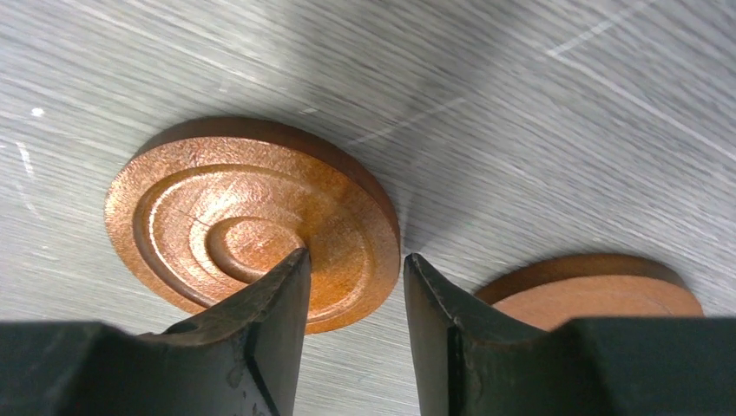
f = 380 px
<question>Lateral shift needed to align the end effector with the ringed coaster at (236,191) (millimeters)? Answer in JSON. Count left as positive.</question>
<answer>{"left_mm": 39}</answer>
